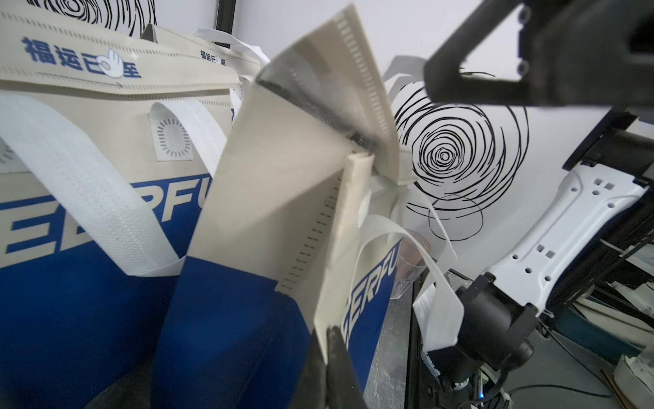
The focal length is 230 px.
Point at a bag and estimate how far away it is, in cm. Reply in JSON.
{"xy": [100, 126], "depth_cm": 14.1}
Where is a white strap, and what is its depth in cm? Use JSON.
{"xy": [58, 151], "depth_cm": 10.2}
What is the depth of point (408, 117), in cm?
54.3
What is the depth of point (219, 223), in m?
0.092
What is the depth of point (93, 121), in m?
0.138
